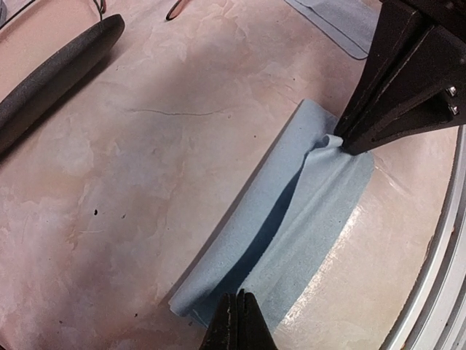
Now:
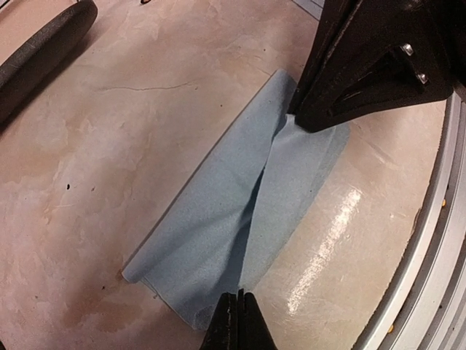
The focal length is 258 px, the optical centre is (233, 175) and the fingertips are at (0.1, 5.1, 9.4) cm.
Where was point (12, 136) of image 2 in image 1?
[29, 153]
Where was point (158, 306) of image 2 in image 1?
[194, 332]
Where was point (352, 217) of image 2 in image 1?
[374, 245]
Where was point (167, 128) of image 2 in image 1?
[201, 157]
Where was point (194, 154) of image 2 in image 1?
[230, 185]
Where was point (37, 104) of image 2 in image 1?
[56, 120]
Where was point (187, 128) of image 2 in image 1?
[221, 158]
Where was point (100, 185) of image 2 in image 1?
[131, 213]
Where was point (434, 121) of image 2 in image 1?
[447, 152]
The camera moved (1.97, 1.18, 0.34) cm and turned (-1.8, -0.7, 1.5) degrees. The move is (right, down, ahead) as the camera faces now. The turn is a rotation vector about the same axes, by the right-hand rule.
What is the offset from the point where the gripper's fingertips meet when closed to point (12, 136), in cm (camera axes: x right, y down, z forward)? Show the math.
Match in image 1: (29, 153)
Lens distortion: too large to triangulate
Depth ≈ 13.4 cm
Right of the camera ≈ -15.8 cm
Down from the camera ≈ -2.8 cm
From the fingertips = (right, down, depth) - fingertips = (-15.8, -2.8, 13.4) - (0.1, 5.1, 9.4) = (-15.9, -7.9, 4.0) cm
Would the fingertips close on that exact spot? no
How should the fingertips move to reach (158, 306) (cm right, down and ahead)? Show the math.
Match in image 1: (194, 332)
Lens distortion: too large to triangulate
Depth ≈ 10.9 cm
Right of the camera ≈ -3.6 cm
Down from the camera ≈ 6.3 cm
From the fingertips = (right, down, depth) - fingertips = (-3.6, 6.3, 10.9) - (0.1, 5.1, 9.4) = (-3.7, 1.2, 1.5) cm
Would the fingertips close on that exact spot? maybe
